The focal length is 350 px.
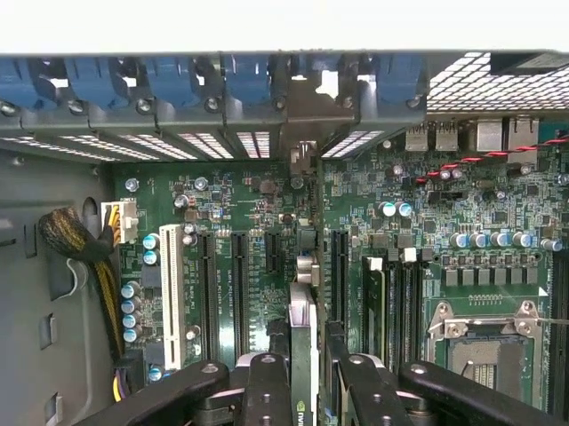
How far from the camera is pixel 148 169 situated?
211 millimetres

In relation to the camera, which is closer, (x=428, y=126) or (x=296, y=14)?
(x=296, y=14)

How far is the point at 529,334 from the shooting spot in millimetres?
222

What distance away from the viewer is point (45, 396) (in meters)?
0.16

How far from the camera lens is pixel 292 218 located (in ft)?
0.70

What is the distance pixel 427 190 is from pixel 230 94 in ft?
0.53

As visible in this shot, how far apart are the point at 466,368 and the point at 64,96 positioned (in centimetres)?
25.6

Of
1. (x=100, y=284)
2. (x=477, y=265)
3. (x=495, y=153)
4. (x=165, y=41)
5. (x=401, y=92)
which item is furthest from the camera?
(x=477, y=265)

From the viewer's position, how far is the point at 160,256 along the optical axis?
0.659ft

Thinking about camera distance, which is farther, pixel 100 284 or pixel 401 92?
pixel 100 284

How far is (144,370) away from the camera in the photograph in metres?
0.22

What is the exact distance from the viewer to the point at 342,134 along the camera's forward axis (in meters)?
0.13

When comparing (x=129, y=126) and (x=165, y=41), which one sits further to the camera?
(x=129, y=126)

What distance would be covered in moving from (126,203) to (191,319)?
80 mm

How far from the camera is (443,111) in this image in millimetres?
178

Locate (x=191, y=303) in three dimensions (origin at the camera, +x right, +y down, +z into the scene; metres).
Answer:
(-0.057, 0.053, 0.215)

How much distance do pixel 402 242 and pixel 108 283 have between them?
175 millimetres

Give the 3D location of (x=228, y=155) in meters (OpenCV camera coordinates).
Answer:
(-0.030, -0.033, 0.189)

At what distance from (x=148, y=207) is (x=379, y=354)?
169 millimetres

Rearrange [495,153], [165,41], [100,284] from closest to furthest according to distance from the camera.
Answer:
[165,41], [495,153], [100,284]

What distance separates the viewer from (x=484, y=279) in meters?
0.21

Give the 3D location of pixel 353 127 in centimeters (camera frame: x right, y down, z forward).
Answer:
(2.3, -3.0, 11.6)

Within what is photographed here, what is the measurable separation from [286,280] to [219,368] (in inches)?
4.83
